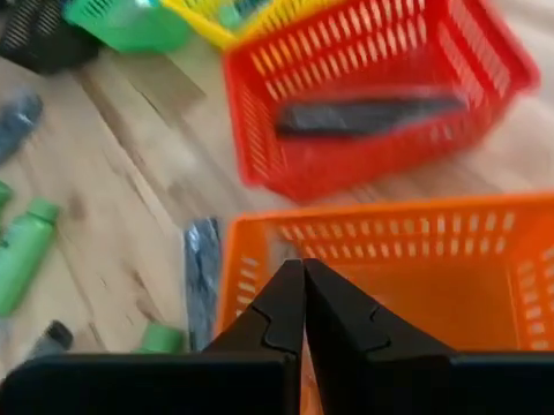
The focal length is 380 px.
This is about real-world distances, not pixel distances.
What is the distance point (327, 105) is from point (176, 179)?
0.132 meters

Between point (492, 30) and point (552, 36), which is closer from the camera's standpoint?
point (492, 30)

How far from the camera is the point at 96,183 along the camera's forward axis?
33.3cm

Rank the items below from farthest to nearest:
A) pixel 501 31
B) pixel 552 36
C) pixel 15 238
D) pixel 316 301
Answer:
pixel 15 238, pixel 552 36, pixel 501 31, pixel 316 301

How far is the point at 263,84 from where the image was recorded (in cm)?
27.4

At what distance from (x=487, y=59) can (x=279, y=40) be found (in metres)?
0.126

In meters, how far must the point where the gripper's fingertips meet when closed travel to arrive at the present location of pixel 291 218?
0.079

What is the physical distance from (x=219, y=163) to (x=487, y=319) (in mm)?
204

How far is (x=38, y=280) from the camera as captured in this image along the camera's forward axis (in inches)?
12.24

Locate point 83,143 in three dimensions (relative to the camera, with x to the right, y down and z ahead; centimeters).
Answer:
(-19.2, -6.4, 36.6)

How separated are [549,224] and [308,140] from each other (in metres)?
0.151

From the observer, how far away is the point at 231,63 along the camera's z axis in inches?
9.88

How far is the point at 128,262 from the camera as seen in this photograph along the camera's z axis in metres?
0.284

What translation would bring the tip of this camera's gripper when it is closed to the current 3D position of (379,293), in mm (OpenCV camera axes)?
(48, 29, 102)

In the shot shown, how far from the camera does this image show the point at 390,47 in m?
0.264

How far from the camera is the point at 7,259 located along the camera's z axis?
300 mm

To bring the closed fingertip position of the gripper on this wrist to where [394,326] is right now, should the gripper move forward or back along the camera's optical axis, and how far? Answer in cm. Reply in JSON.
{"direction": "back", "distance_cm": 4.3}

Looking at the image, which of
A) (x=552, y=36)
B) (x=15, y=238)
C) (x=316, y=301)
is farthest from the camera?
(x=15, y=238)

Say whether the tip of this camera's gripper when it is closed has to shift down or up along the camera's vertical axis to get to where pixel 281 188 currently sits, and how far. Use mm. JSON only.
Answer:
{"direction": "up", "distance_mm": 30}

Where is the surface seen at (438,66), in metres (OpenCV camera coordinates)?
(0.109, -0.096, 0.253)

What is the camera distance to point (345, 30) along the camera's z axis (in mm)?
252

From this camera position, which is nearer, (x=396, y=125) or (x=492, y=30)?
(x=492, y=30)

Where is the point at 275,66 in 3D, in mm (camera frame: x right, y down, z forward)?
(-1, -100, 264)

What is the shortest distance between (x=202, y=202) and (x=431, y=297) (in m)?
0.169

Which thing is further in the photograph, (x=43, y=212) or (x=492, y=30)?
(x=43, y=212)

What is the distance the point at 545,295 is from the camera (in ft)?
0.530

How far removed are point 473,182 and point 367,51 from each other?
0.388 feet
